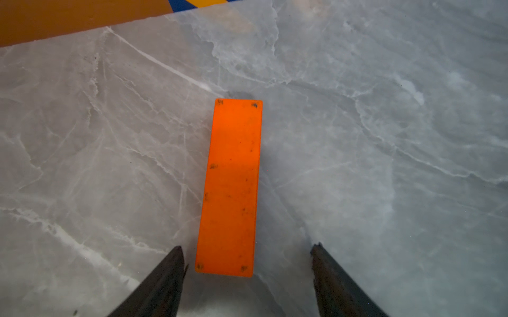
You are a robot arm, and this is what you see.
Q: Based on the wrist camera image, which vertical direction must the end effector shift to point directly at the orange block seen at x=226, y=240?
Up
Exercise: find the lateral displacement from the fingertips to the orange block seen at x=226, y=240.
Left by 1.2 cm
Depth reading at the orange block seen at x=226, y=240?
8.9 cm
